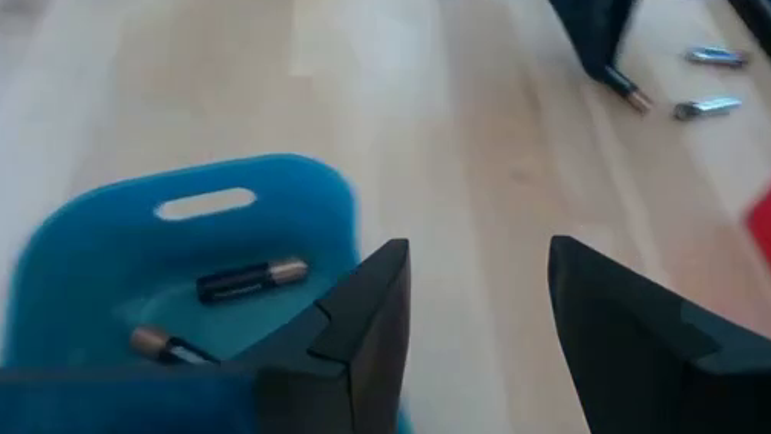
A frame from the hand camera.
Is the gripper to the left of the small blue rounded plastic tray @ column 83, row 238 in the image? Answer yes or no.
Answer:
no
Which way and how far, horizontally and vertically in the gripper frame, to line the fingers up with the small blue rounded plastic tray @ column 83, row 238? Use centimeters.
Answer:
13.0 cm to the left, 2.2 cm down
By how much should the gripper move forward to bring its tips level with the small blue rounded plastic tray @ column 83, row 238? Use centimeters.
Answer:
5.5 cm
